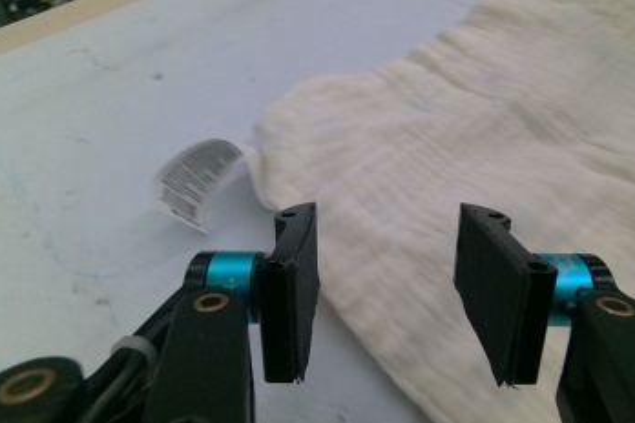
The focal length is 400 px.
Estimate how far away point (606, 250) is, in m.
0.167
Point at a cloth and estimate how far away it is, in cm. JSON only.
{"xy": [553, 119], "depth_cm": 21.1}
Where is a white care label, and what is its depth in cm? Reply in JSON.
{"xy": [190, 175], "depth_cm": 18.5}
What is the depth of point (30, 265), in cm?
17.0
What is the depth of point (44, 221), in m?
0.183
